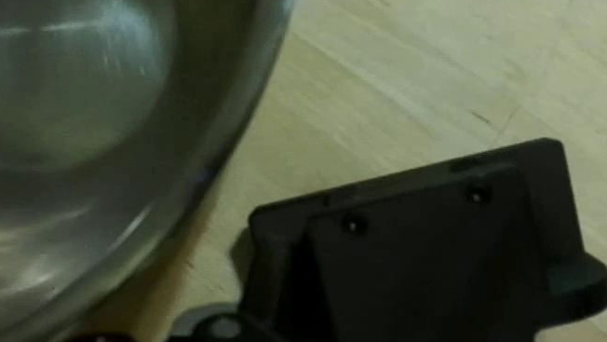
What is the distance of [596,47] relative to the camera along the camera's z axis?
0.232m

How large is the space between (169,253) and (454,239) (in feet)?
0.356

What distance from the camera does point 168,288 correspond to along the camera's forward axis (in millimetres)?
240

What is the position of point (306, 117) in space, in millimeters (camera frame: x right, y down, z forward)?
(1, -18, 240)

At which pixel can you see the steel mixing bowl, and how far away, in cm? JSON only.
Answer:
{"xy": [12, 115], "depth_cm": 24.7}

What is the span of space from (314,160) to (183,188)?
0.116 m

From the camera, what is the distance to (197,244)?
240mm

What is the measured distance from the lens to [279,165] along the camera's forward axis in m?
0.240

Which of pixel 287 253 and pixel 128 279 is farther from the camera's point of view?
pixel 287 253

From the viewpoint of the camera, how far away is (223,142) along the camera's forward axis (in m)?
0.126

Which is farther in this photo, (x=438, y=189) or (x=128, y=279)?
(x=438, y=189)

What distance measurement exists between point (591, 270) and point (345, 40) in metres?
0.114

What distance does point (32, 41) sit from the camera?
0.248m

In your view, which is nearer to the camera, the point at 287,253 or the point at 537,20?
the point at 287,253

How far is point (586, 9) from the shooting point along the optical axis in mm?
233

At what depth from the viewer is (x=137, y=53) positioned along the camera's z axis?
0.245m

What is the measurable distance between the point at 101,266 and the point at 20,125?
0.453 ft

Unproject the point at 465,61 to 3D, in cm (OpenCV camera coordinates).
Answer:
(5.6, -3.8, 23.6)
